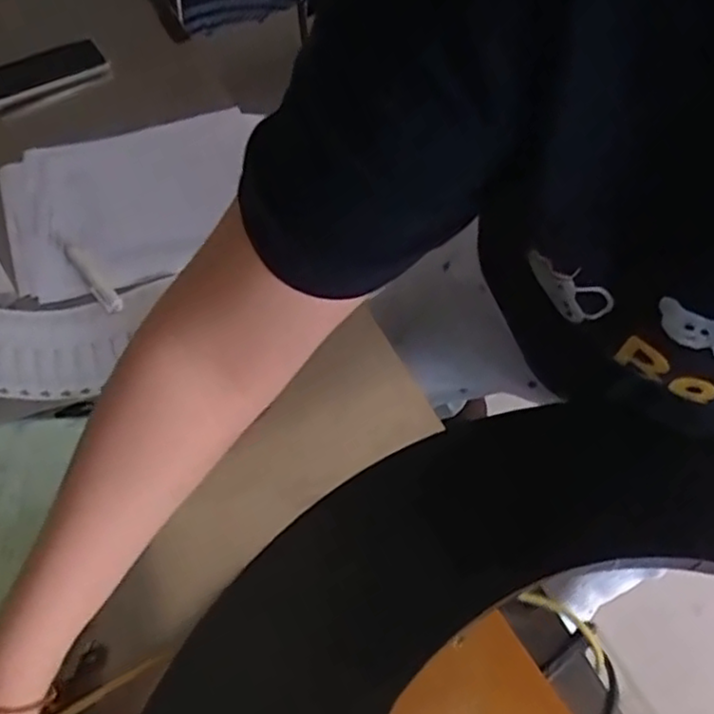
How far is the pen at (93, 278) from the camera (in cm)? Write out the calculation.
Edge pixels: (67, 244), (119, 312)
Physical span across the view ≈ 8.9 cm
Span in the image = √((119 - 67)² + (312 - 244)²) = 86 px
Focal length ≈ 690 px
Distance = focal length × physical span / span in the image = 690 × 8.9 / 86 = 71.4 cm
